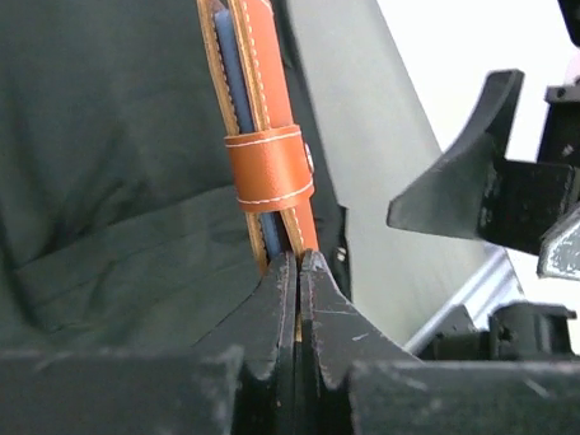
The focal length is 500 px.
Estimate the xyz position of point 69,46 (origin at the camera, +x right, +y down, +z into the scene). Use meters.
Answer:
(-0.121, -0.094, 0.268)

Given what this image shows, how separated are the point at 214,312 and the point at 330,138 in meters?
0.30

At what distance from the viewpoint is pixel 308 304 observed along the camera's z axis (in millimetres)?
102

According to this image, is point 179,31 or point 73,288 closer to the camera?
point 73,288

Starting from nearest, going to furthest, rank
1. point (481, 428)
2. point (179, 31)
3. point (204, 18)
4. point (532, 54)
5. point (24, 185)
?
1. point (481, 428)
2. point (204, 18)
3. point (24, 185)
4. point (179, 31)
5. point (532, 54)

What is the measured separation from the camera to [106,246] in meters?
0.26

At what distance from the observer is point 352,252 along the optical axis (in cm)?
53.7

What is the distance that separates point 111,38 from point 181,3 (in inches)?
2.72

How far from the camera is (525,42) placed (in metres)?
0.69

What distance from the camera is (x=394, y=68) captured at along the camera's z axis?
74.1cm

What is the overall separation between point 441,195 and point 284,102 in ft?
0.51

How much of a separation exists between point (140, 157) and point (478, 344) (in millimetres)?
409

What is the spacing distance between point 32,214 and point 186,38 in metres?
0.16

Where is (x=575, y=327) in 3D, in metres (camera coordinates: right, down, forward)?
(0.282, 0.108, 0.486)

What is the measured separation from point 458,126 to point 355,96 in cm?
23.3

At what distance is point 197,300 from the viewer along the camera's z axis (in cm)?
31.9

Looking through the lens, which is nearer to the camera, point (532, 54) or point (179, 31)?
point (179, 31)

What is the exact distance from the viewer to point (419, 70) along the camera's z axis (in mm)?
780

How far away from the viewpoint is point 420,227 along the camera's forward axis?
25.9 cm

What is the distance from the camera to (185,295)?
0.31 m

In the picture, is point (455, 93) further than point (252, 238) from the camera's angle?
Yes

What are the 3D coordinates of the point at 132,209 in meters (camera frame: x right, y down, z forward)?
(-0.089, -0.005, 0.282)

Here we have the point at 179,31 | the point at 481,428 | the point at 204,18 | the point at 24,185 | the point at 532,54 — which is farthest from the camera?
the point at 532,54
